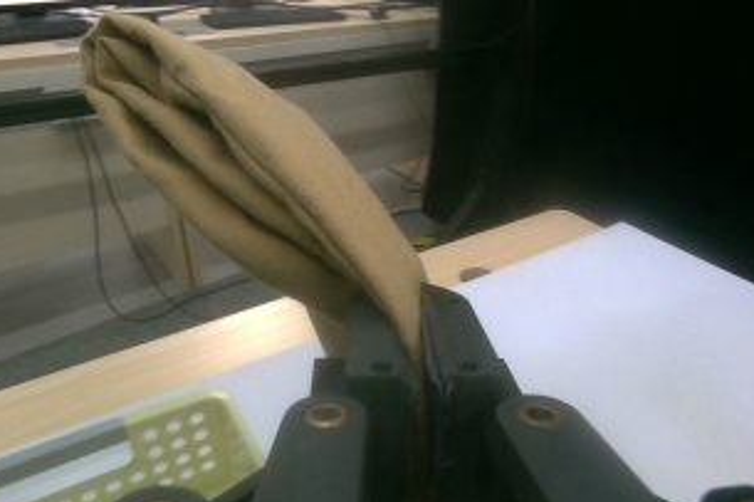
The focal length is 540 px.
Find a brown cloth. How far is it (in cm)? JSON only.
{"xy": [228, 149], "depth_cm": 10.7}
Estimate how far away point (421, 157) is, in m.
1.991
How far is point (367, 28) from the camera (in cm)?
140.7
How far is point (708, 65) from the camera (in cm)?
98.0
